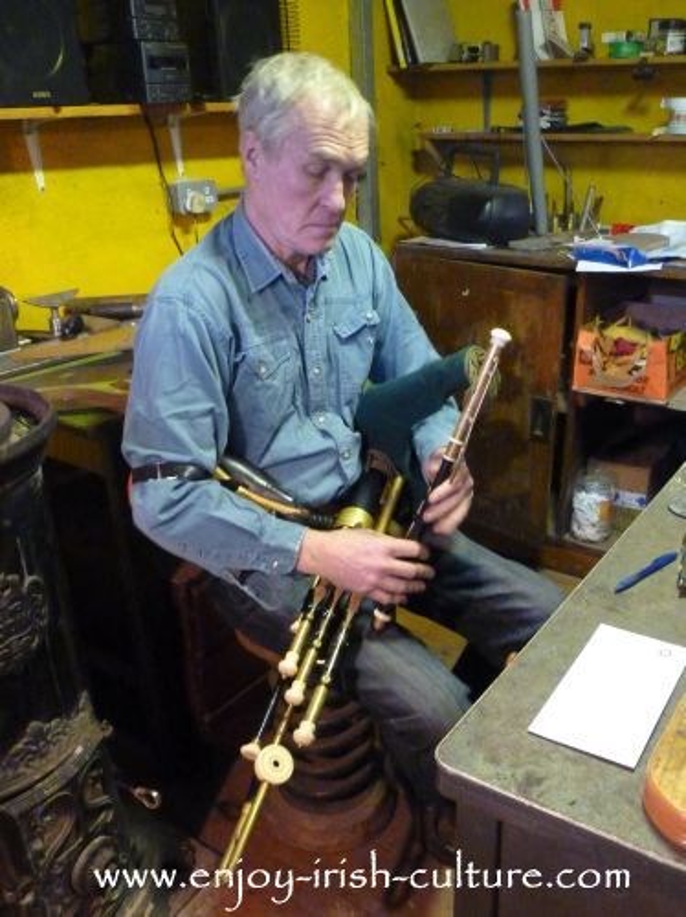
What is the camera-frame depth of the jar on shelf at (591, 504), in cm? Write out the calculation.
Opposite edges: (594, 472), (589, 543)
Actual span across the line of sight ≈ 20.2 cm
Apparent span = sqrt((594 - 589)^2 + (543 - 472)^2) = 71 px
Focal length ≈ 810 px
Distance = focal length * actual span / apparent span = 810 * 20.2 / 71 = 230.5 cm
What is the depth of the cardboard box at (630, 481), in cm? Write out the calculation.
Opposite edges: (590, 475), (685, 450)
Actual span across the line of sight ≈ 28.4 cm
Apparent span = sqrt((685 - 590)^2 + (475 - 450)^2) = 98 px
Distance = focal length * actual span / apparent span = 810 * 28.4 / 98 = 234.7 cm
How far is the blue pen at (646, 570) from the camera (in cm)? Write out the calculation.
Opposite edges: (614, 591), (677, 552)
Actual span across the line of sight ≈ 8.9 cm
Apparent span = sqrt((677 - 614)^2 + (591 - 552)^2) = 74 px
Distance = focal length * actual span / apparent span = 810 * 8.9 / 74 = 97.4 cm
